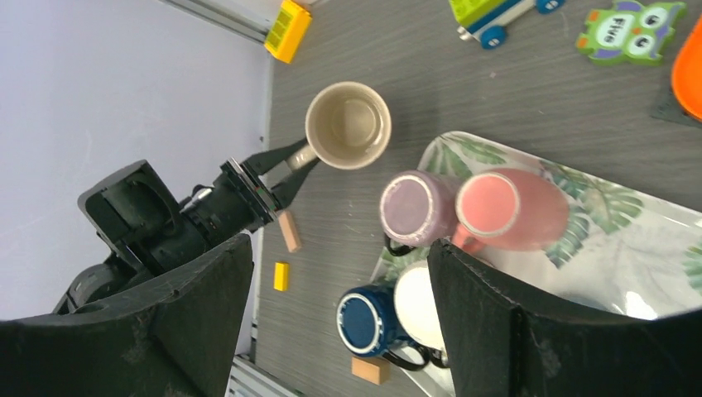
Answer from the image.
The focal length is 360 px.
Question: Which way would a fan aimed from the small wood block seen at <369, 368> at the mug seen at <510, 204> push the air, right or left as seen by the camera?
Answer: right

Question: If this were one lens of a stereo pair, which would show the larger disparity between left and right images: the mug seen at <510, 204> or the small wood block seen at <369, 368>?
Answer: the mug

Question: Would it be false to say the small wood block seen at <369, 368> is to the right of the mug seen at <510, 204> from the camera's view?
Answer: yes

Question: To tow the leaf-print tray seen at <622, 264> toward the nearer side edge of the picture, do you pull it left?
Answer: no

